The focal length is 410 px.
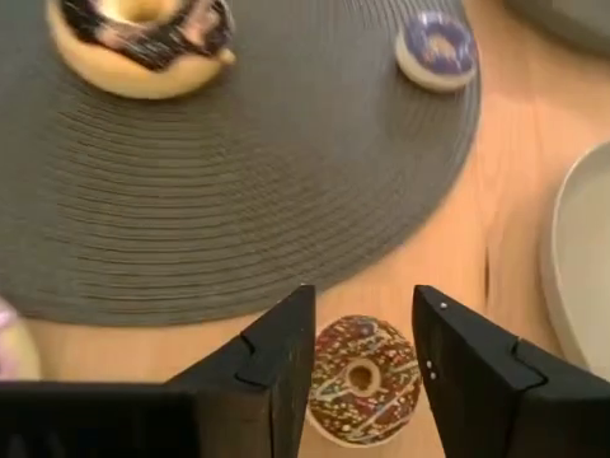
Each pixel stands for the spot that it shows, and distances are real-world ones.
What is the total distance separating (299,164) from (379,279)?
2.84 inches

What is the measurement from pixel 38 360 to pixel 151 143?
0.357 ft

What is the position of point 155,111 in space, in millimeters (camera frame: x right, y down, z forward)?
(-77, -61, 217)

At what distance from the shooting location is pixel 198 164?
20.8cm

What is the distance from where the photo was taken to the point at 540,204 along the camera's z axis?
0.23 m

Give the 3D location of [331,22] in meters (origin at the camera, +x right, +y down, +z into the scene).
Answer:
(0.017, -0.133, 0.265)

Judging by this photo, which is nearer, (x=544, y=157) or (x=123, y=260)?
(x=123, y=260)

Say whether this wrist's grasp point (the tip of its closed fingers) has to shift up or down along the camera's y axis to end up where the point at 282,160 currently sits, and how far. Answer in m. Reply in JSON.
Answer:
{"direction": "up", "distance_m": 0.056}

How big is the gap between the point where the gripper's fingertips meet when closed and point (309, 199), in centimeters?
10.7

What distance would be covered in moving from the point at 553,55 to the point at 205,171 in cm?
26.5

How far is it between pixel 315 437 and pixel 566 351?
0.409 feet

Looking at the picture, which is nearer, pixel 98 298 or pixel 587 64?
pixel 98 298

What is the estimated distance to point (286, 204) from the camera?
0.674ft

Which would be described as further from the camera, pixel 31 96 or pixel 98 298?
pixel 31 96

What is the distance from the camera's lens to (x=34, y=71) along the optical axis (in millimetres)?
216

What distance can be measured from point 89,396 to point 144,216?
0.17 meters

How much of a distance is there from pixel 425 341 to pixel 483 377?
0.03 m

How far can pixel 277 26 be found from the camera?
256 millimetres

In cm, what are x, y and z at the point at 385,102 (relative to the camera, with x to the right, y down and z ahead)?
(4.8, -7.5, 24.4)

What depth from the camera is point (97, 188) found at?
19.4 cm

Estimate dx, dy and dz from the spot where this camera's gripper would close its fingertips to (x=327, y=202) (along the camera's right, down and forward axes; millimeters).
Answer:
(-4, -34, 100)

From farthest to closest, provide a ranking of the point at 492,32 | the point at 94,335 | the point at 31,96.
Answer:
1. the point at 492,32
2. the point at 31,96
3. the point at 94,335

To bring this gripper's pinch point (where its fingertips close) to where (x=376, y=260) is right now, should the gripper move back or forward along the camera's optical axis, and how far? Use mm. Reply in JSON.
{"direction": "forward", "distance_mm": 92}

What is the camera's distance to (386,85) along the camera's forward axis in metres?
0.25

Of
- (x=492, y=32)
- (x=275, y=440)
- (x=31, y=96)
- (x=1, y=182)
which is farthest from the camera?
(x=492, y=32)

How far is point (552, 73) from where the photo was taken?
28.3 centimetres

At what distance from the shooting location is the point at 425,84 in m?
0.24
